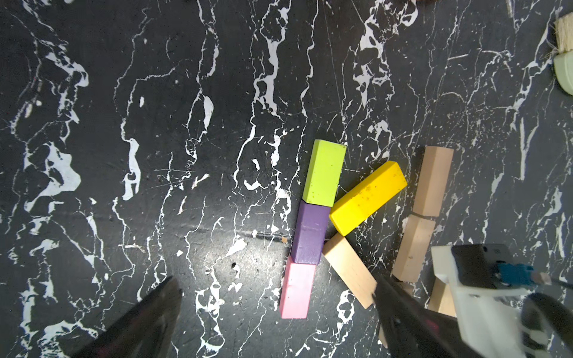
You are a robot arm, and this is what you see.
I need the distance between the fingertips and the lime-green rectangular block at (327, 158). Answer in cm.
13
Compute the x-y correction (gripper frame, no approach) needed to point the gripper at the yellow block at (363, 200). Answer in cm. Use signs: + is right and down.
9, 3
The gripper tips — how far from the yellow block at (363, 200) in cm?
15
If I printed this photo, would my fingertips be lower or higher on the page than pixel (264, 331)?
higher
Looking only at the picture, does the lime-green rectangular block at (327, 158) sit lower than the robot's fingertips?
no
